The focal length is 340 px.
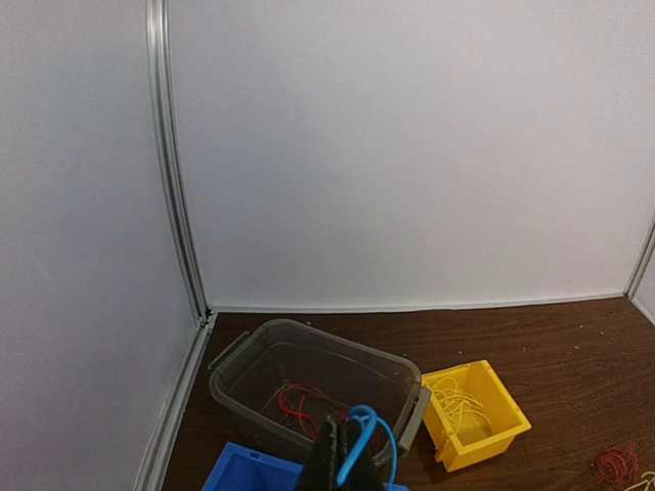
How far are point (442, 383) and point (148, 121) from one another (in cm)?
66.6

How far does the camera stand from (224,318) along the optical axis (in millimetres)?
715

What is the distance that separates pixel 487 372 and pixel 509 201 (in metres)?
0.364

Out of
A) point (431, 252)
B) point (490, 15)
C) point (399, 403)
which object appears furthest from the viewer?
point (431, 252)

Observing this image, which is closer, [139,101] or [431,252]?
[139,101]

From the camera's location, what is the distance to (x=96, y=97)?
0.348m

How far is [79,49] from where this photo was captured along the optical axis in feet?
0.949

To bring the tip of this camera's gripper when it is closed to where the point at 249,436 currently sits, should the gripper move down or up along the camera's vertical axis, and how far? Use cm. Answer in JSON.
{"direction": "down", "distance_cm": 20.1}

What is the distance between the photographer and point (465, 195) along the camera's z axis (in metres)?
0.644

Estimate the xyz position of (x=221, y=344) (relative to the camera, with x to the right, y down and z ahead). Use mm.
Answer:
(-228, 175, 645)

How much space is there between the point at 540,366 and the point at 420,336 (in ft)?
0.843

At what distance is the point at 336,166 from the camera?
2.008 feet

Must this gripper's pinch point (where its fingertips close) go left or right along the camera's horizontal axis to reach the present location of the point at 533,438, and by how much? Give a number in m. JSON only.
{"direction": "right", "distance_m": 0.314}

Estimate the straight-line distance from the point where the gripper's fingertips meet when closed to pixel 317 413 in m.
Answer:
0.452

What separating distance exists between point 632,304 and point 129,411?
1196 millimetres

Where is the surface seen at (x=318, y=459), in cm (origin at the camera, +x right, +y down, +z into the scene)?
(-0.4, 4.7, 6.9)

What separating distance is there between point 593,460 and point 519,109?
636 mm

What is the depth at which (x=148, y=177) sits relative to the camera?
525mm

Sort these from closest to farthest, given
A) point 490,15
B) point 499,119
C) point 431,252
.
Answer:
point 490,15, point 499,119, point 431,252

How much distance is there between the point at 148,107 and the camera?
1.630ft

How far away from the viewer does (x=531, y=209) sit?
0.659 m

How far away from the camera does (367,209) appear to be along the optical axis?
0.654 m

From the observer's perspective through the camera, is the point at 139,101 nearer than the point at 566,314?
Yes

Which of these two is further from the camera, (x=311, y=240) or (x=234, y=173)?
(x=311, y=240)

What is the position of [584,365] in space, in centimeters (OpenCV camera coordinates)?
(51.0, 22.5, 55.8)

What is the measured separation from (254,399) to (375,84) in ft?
1.805

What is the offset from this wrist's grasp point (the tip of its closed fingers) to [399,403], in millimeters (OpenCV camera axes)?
(86, 151, 349)
